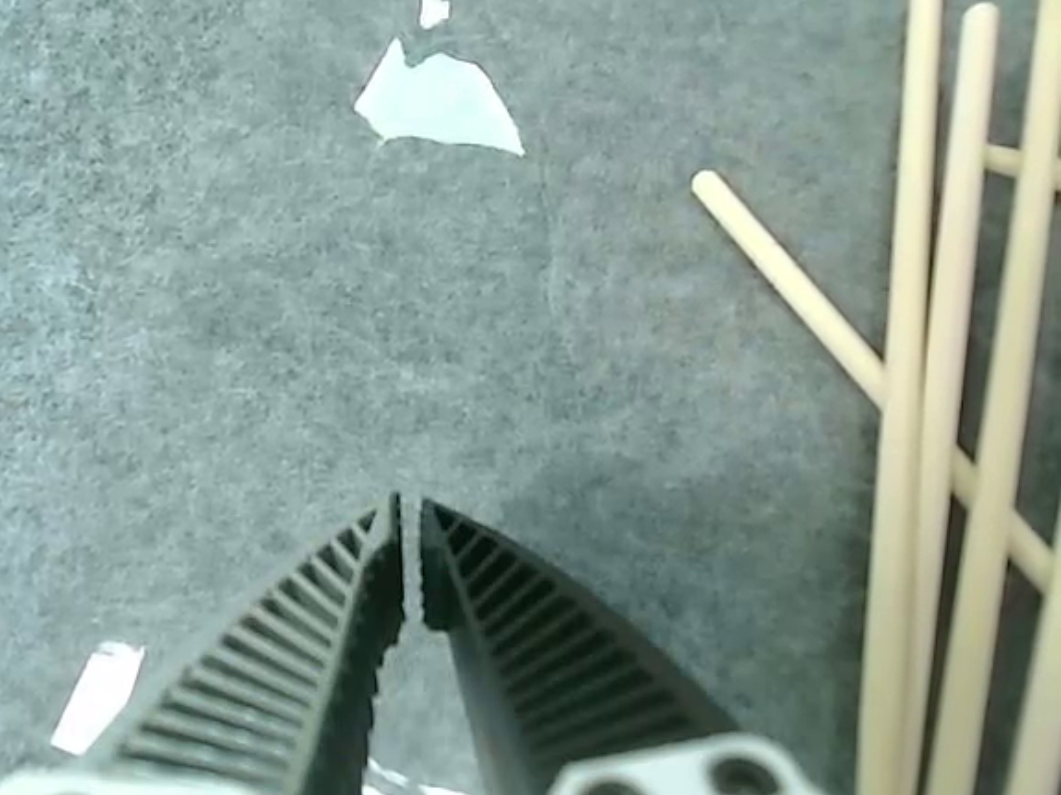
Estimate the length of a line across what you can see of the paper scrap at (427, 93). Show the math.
Real size ~ 3.2 cm
Edge pixels: (366, 86), (502, 102)
Size in pixels = sqrt((502 - 366)**2 + (102 - 86)**2) = 137 px
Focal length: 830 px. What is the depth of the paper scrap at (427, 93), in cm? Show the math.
Depth = focal length * real size / size in pixels = 830 * 3.2 / 137 = 19.4 cm
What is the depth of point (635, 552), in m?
0.152
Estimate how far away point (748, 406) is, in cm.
15.4
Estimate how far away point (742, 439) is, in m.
0.153
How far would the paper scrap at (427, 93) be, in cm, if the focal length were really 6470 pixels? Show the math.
Depth = focal length * real size / size in pixels = 6470 * 3.2 / 137 = 151.1 cm
